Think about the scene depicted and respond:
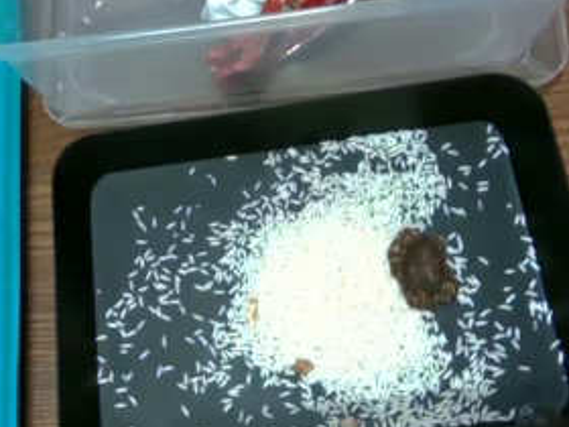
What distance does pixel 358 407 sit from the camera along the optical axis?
0.359m

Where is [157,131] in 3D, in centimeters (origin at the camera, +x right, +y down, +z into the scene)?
(-7.3, -4.7, 37.1)

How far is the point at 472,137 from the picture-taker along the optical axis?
401 mm

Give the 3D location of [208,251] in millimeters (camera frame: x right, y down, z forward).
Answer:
(-45, 22, 384)

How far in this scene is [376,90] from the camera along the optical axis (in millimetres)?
369

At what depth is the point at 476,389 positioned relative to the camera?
0.361 metres

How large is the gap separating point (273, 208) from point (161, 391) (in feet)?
0.400

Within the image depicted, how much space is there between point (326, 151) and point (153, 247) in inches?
4.62

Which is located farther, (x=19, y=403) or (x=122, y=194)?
(x=122, y=194)

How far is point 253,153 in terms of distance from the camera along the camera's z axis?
0.401 metres

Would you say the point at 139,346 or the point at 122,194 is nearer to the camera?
the point at 139,346

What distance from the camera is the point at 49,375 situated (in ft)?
1.206

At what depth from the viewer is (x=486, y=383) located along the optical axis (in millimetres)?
362

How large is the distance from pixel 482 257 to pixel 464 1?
140mm

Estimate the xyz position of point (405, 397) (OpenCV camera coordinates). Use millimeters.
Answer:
(62, 96, 360)

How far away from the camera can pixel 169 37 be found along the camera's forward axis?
0.313m

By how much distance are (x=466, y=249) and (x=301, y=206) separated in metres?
0.093

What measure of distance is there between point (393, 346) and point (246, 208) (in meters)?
0.112

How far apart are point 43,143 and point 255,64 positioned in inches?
5.97

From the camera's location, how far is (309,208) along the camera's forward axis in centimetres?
39.0

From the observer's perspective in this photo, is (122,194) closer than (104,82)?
No
